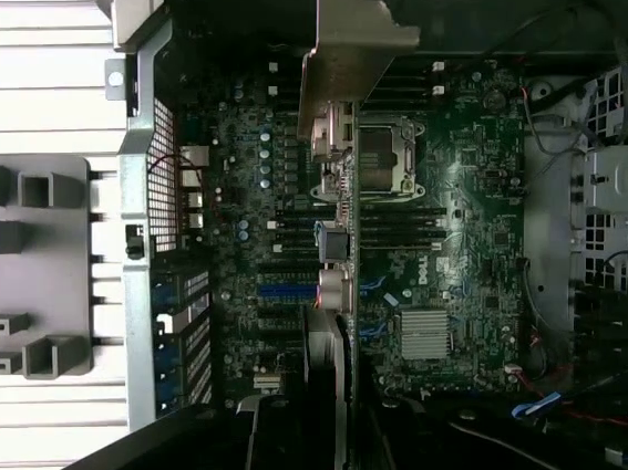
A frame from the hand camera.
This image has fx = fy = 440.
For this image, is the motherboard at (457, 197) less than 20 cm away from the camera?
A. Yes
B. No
B
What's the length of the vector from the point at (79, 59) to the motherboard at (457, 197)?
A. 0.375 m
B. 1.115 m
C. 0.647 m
A
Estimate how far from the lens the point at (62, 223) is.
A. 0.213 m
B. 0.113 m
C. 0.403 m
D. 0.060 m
C
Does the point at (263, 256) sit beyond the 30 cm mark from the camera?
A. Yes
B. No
A
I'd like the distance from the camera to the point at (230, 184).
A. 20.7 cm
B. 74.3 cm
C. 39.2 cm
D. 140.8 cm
C
